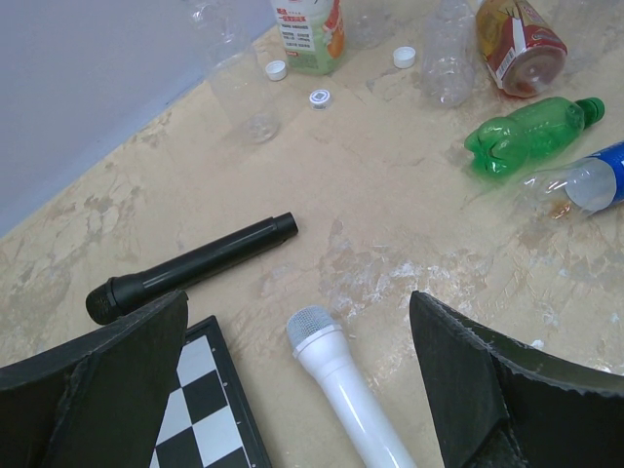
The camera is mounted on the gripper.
depth check: pixel (26, 80) beyond pixel (437, 255)? Yes or no? -> yes
Depth of pixel (89, 80) from the viewer? -> 531 millimetres
Find the distance between pixel (480, 50) and the camera. -> 521 millimetres
